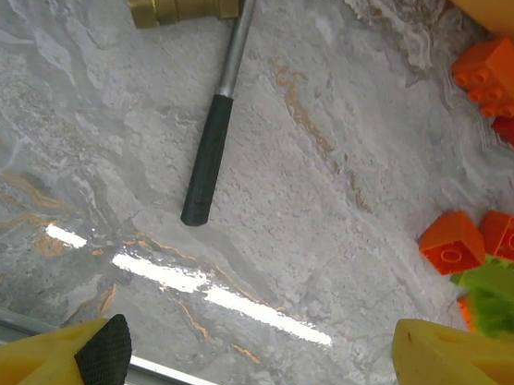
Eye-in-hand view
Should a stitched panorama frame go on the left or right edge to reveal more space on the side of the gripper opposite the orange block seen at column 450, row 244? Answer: left
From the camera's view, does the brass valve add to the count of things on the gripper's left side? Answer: yes
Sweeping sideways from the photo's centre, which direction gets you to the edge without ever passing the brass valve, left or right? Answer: right
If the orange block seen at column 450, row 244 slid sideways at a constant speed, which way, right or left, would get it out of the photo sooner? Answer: right
